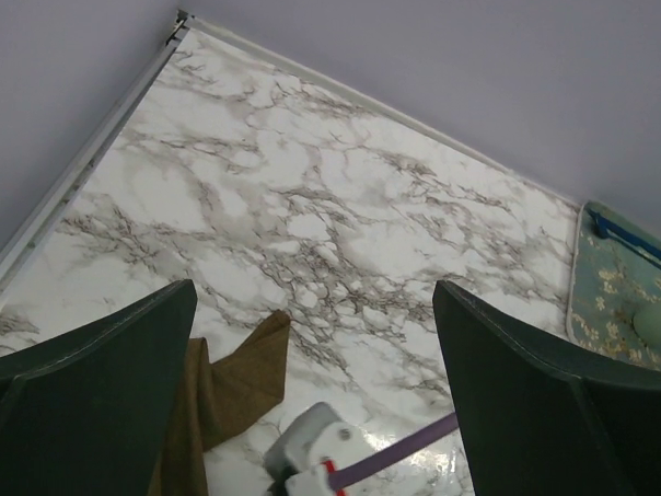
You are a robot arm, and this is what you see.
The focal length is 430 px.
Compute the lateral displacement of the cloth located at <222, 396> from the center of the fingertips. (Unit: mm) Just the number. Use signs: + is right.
-106
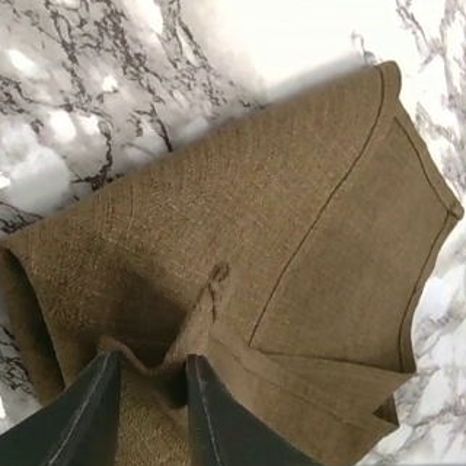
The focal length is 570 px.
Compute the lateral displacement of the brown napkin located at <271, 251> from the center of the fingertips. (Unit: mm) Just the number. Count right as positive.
48
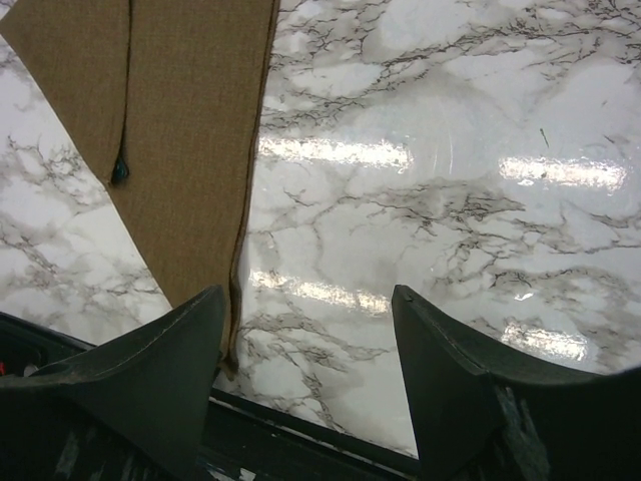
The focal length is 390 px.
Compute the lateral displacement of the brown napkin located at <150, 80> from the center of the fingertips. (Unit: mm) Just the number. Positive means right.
-159
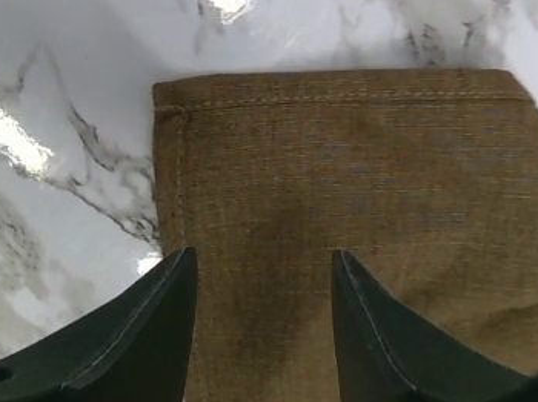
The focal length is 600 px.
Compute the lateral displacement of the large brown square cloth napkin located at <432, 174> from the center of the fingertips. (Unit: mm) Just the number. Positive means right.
52
